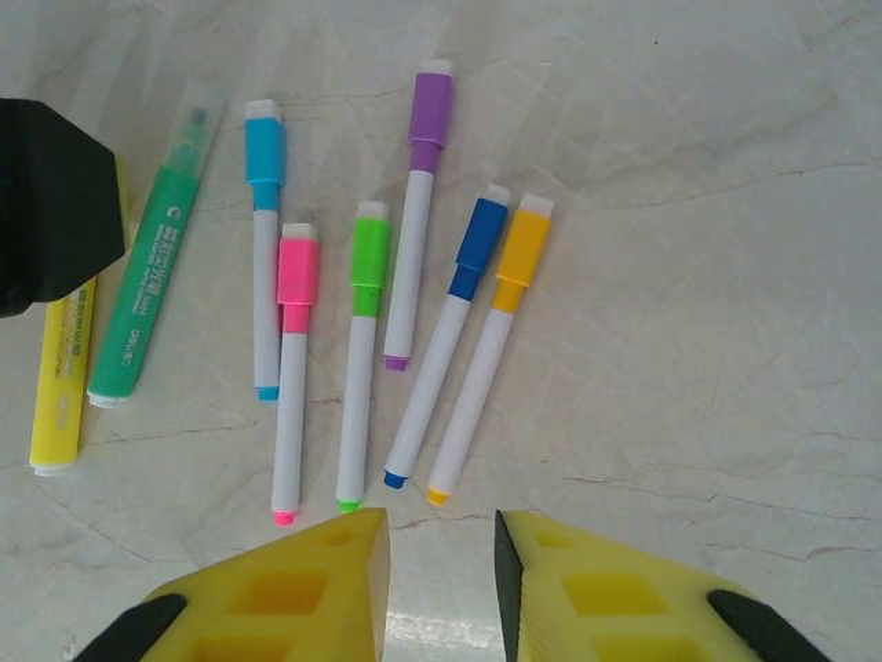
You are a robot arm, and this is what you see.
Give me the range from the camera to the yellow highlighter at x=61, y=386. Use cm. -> 21.5cm from the camera.
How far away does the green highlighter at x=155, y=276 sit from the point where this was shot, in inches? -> 8.5in or so.
